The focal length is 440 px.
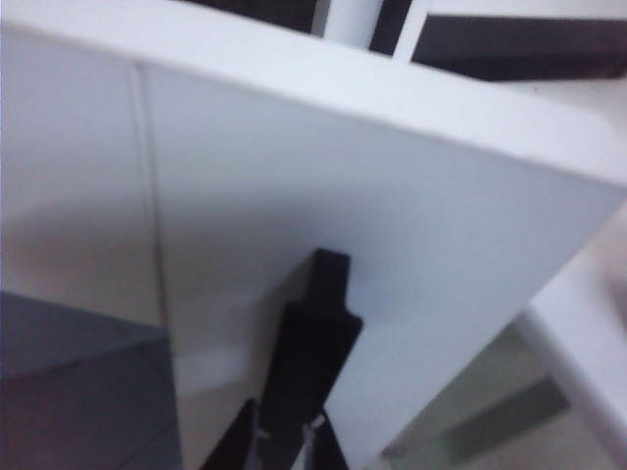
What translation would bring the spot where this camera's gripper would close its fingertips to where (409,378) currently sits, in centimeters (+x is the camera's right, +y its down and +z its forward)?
(3.1, -0.3, 1.6)

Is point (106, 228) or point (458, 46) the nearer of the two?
point (106, 228)

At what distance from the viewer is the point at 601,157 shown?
6.8cm

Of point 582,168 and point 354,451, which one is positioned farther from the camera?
point 354,451

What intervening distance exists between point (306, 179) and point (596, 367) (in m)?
0.174

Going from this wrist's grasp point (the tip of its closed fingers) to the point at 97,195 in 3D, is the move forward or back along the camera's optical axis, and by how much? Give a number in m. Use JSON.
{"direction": "back", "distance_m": 0.023}

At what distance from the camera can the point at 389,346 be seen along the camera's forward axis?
3.89 inches

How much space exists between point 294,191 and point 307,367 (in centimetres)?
2.8

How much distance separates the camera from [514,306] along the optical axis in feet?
0.293

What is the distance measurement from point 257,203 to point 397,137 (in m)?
0.024

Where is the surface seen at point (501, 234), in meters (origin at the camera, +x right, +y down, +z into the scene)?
(0.030, 0.000, 0.074)

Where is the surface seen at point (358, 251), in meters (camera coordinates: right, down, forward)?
(0.006, 0.003, 0.077)

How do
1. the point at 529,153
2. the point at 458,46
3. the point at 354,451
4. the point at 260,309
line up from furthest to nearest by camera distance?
the point at 458,46
the point at 354,451
the point at 260,309
the point at 529,153

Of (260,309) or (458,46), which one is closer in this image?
(260,309)

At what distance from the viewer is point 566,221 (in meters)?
0.072

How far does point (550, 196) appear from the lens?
68mm

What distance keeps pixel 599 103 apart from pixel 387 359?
363 millimetres

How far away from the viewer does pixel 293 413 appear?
8.5 cm

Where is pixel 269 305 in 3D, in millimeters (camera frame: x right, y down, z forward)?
(-10, 14, 89)

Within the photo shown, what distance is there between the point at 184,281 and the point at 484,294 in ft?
0.190

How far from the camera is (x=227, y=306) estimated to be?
9.0cm

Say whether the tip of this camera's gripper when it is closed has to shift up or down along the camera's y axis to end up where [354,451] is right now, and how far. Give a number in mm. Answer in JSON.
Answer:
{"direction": "down", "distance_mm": 33}

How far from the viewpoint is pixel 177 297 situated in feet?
0.290

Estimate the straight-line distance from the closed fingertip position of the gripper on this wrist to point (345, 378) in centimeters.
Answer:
2.1

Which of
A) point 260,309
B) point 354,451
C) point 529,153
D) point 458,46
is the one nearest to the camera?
point 529,153

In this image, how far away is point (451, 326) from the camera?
94mm

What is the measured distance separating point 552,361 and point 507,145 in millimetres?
155
